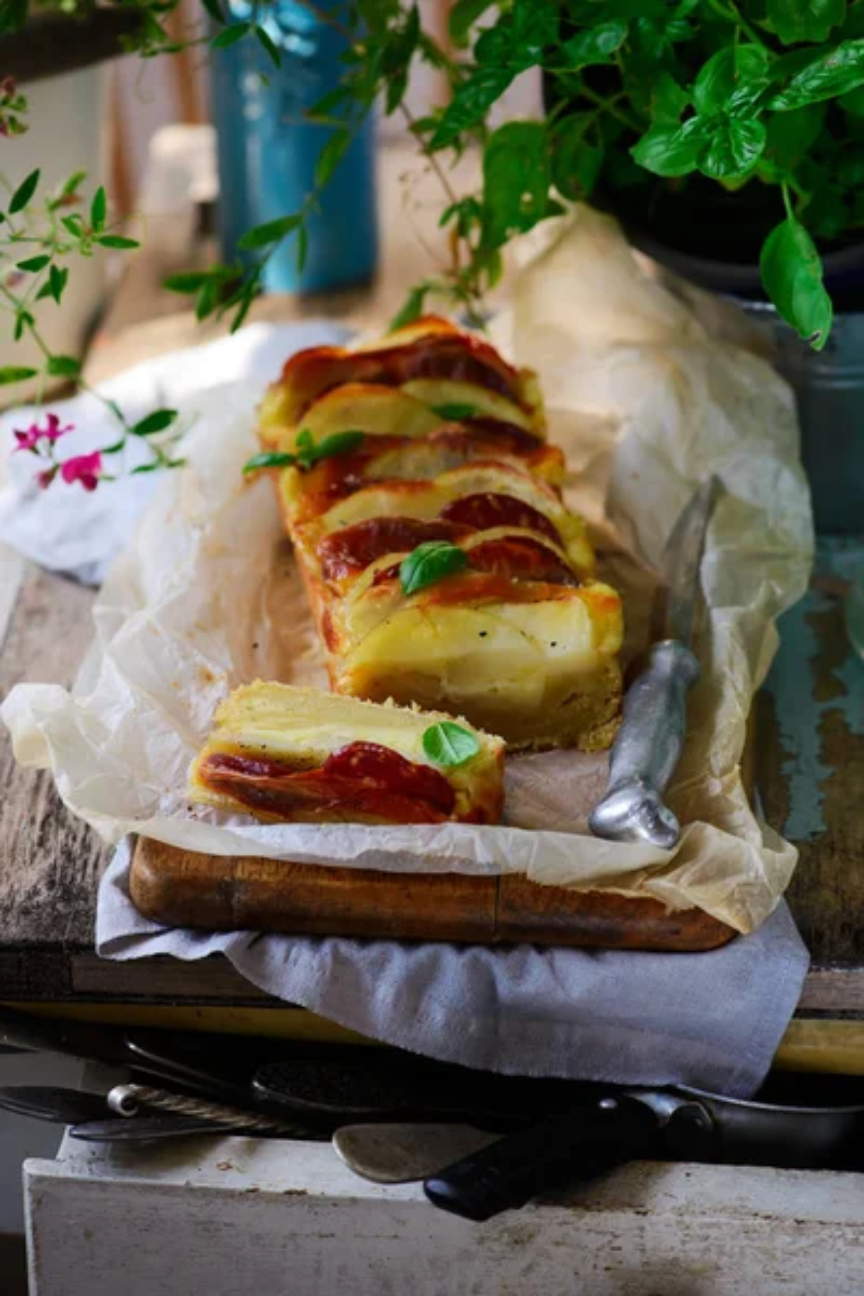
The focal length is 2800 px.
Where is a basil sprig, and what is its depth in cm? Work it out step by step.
Location: (305, 452)
Edge pixels: (245, 467), (363, 437)
Span in the image = √((363 - 245)² + (467 - 437)²) = 122 px
Physical span ≈ 5.2 cm
Distance = focal length × physical span / span in the image = 2800 × 5.2 / 122 = 119.3 cm
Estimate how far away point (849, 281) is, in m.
1.177
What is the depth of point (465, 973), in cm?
96.1
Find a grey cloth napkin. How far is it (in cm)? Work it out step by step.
Location: (519, 999)
Edge pixels: (98, 947), (785, 1024)
Span in the image = √((785 - 98)² + (1024 - 947)²) = 691 px
Physical span ≈ 23.6 cm
Distance = focal length × physical span / span in the image = 2800 × 23.6 / 691 = 95.6 cm
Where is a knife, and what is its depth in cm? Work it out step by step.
Location: (657, 703)
Edge pixels: (627, 841), (705, 482)
Span in the image = √((705 - 627)² + (841 - 482)²) = 367 px
Physical span ≈ 13.4 cm
Distance = focal length × physical span / span in the image = 2800 × 13.4 / 367 = 102.2 cm
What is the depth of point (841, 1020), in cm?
96.6
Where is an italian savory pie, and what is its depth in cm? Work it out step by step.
Location: (446, 536)
Edge pixels: (333, 351), (567, 744)
Span in the image = √((567 - 333)² + (744 - 351)²) = 457 px
Physical span ≈ 18.2 cm
Distance = focal length × physical span / span in the image = 2800 × 18.2 / 457 = 111.5 cm
